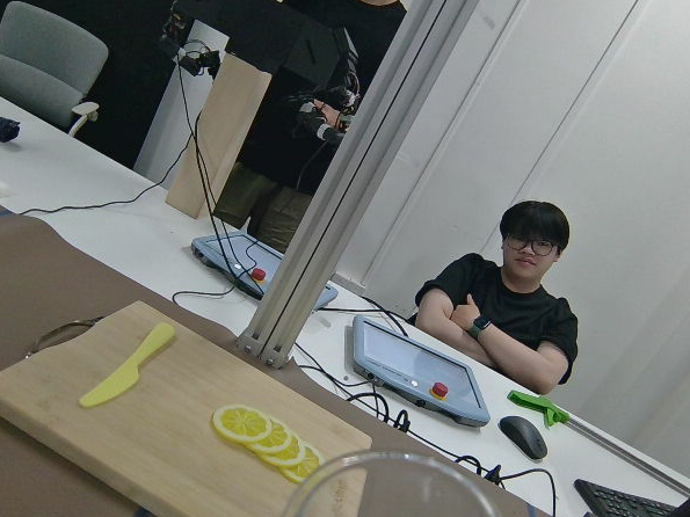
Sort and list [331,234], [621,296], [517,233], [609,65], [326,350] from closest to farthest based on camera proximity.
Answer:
1. [331,234]
2. [326,350]
3. [517,233]
4. [609,65]
5. [621,296]

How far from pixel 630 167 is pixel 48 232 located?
92.60 inches

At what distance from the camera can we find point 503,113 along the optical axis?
7.810ft

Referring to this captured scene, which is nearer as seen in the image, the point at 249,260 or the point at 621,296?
the point at 249,260

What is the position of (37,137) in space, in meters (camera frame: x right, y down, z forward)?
(-0.757, -0.299, 1.312)

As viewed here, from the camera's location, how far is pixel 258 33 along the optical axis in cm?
120.3

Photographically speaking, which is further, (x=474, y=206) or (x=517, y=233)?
(x=474, y=206)

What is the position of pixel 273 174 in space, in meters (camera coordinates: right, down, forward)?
(-0.220, -0.258, 1.640)

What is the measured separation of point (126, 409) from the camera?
0.481 m

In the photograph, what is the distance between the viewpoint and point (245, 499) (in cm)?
45.6

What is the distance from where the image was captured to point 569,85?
2.316m

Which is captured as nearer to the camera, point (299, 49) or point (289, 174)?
point (299, 49)

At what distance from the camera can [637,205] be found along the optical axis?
238.9 centimetres

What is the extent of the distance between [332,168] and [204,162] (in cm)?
76.2

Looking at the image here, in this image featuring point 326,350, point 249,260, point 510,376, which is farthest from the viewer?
point 510,376

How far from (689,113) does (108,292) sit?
2467 millimetres

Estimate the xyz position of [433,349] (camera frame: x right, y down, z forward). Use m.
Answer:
(0.199, 0.205, 1.211)

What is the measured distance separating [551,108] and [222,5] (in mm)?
1641

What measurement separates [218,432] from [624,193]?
92.84 inches

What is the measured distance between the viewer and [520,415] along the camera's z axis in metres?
1.209

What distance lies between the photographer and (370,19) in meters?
1.601

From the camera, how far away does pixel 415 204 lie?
2.528m

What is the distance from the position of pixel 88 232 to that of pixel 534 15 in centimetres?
205.8
